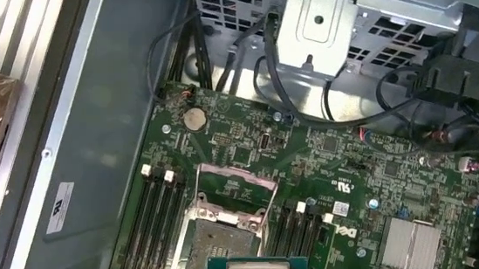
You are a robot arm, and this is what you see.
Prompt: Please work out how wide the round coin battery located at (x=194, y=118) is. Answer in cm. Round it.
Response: 2 cm.

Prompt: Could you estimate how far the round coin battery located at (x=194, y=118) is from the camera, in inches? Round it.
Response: 12 in.

